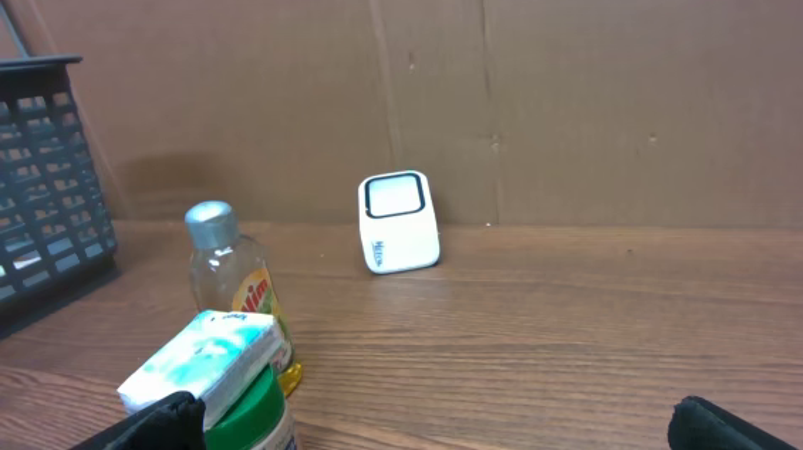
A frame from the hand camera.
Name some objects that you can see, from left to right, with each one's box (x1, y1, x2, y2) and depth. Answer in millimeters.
- dark gray plastic basket: [0, 57, 117, 308], 545 mm
- white soap box: [118, 311, 283, 430], 252 mm
- clear dish soap bottle: [185, 202, 303, 396], 325 mm
- white digital timer: [358, 170, 441, 274], 535 mm

